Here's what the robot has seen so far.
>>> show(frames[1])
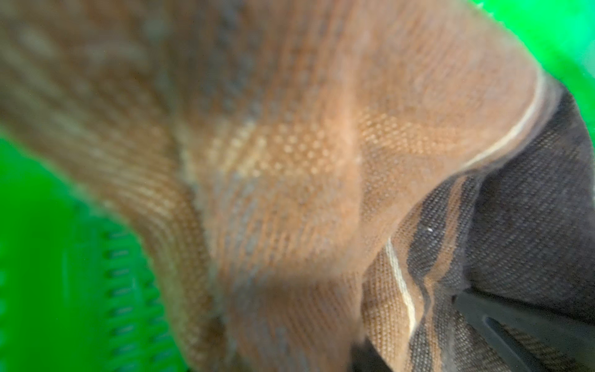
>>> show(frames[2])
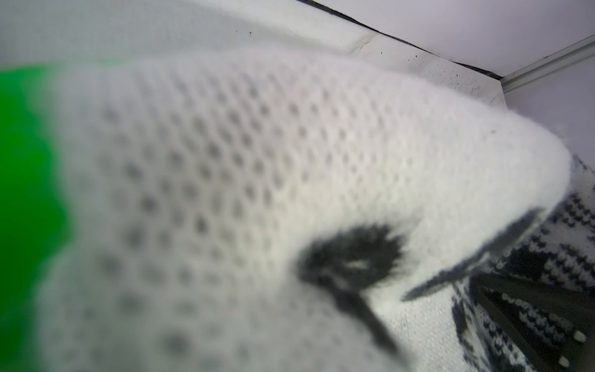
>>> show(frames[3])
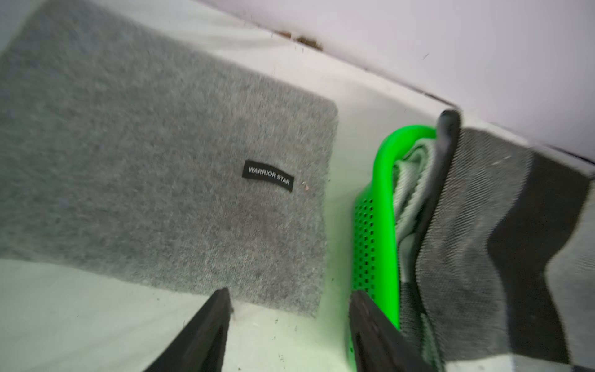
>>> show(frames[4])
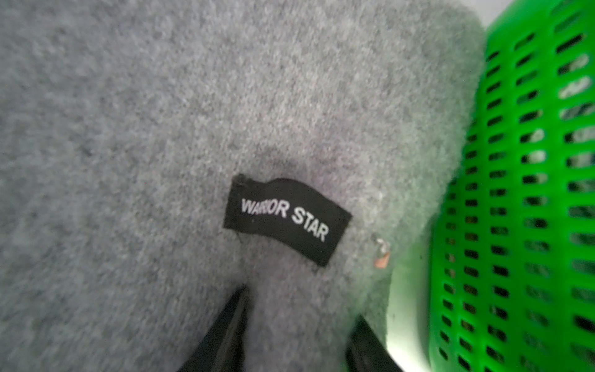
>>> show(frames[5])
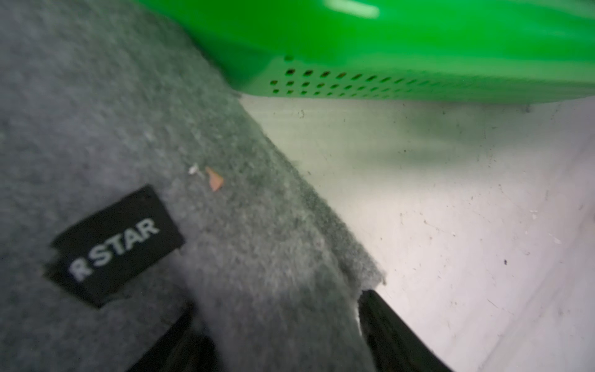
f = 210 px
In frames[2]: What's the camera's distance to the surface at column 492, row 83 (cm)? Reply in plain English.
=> The estimated depth of the surface at column 492, row 83 from the camera is 41.7 centimetres.
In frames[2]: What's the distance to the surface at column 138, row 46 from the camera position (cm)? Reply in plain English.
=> The estimated depth of the surface at column 138, row 46 from the camera is 13.4 centimetres.
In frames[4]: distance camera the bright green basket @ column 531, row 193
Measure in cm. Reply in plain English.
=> From the lens, the bright green basket @ column 531, row 193 is about 7.2 centimetres away.
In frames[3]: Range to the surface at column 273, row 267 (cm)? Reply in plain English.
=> The surface at column 273, row 267 sits 20.2 centimetres from the camera.
